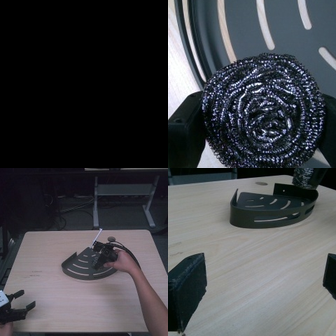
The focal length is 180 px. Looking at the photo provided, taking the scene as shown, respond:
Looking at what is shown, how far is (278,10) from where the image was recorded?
0.600 ft

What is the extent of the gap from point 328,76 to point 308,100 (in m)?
0.12

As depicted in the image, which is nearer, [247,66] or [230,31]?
[247,66]

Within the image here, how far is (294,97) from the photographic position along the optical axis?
0.07 metres

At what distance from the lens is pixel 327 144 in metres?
0.08

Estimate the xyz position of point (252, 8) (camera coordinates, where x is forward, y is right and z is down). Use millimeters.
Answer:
(184, 0, -76)

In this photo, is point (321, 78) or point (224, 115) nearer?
point (224, 115)

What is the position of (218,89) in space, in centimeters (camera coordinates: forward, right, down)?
(6.9, -1.3, 0.2)

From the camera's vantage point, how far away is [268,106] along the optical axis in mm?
63

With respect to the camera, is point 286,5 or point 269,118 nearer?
point 269,118

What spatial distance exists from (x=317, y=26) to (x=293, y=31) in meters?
0.02

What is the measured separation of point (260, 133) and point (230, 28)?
143 mm

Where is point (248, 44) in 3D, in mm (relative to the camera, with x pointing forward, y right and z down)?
(183, -4, -40)

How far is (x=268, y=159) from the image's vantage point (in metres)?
0.07

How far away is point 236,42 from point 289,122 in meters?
0.13

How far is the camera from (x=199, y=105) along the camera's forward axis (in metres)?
0.08

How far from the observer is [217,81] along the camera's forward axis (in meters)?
0.07

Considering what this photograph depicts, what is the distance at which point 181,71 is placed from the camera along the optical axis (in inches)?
7.32

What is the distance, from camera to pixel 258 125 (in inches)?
2.49

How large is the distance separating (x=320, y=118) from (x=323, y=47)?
127 millimetres

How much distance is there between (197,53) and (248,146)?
0.14 meters
